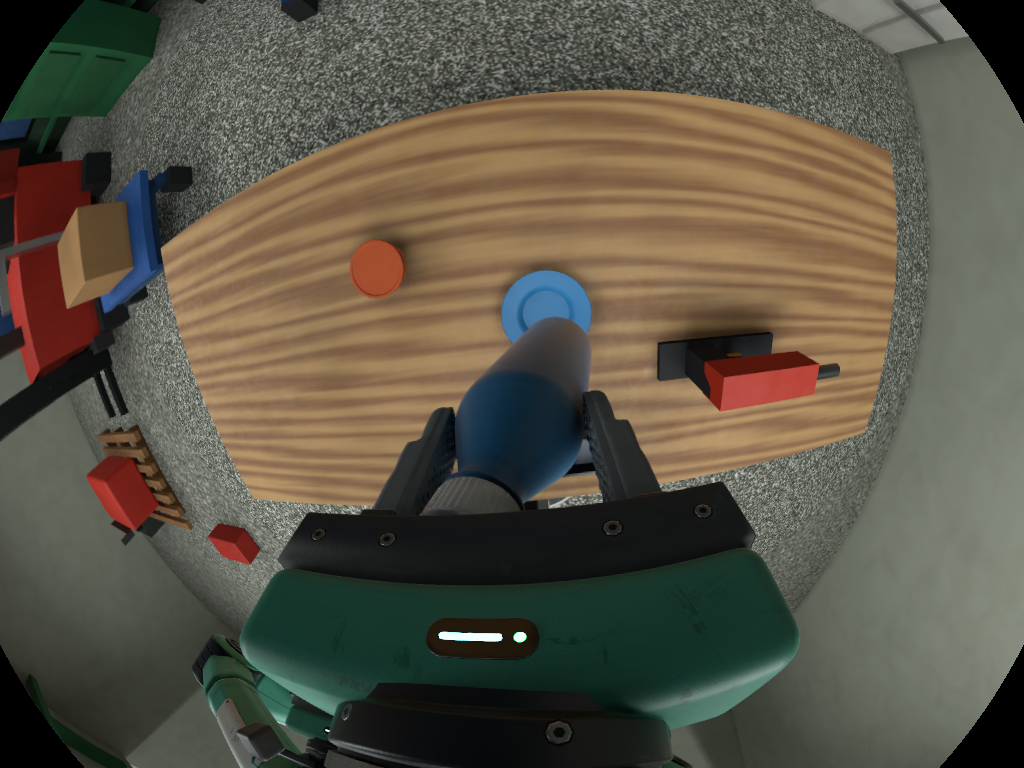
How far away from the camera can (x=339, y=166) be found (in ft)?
1.66

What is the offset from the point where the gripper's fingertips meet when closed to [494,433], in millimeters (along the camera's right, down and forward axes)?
(-10, 2, -41)

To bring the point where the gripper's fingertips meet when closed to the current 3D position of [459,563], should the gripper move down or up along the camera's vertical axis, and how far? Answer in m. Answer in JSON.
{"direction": "down", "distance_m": 0.020}

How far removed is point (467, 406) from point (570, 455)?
0.05m

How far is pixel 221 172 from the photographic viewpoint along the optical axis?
1.17 m

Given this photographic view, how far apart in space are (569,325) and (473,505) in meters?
0.19

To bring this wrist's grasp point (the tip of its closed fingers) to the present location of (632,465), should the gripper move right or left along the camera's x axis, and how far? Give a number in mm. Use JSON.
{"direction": "right", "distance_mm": 34}

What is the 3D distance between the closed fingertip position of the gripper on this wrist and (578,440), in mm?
32

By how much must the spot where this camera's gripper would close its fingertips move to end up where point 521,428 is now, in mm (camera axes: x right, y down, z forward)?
(0, 0, -39)

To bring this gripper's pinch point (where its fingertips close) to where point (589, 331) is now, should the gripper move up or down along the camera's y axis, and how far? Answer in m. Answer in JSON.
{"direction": "up", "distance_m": 0.112}

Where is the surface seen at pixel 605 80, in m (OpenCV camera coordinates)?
(0.391, -1.268, 1.017)

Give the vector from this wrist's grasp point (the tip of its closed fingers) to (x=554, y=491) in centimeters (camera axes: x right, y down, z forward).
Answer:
(9.5, 23.5, 61.3)

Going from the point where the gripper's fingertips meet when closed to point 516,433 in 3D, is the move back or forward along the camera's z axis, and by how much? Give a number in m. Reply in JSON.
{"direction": "back", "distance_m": 0.041}

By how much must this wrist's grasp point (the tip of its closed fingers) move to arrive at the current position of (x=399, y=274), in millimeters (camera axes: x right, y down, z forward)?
(-194, -201, 381)

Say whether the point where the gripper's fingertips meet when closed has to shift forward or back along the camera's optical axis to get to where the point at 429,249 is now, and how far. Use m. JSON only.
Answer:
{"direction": "forward", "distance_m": 0.408}

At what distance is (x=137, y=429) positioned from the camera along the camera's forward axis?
6.453 ft

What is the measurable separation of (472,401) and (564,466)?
0.05 meters

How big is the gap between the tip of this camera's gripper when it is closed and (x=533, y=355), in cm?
3.1

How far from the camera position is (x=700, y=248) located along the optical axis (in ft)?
1.77

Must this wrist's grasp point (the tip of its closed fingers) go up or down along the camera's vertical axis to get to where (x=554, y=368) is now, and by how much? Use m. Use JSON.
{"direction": "up", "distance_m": 0.023}
